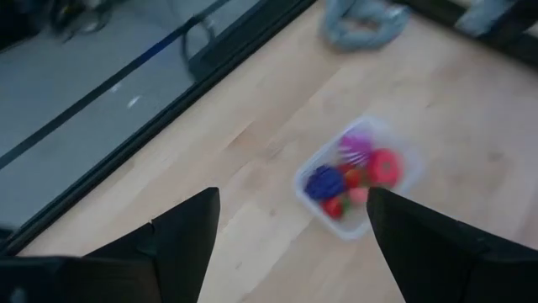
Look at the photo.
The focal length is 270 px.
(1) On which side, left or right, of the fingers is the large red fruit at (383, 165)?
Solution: right
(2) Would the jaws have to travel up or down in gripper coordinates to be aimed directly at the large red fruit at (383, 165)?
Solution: down
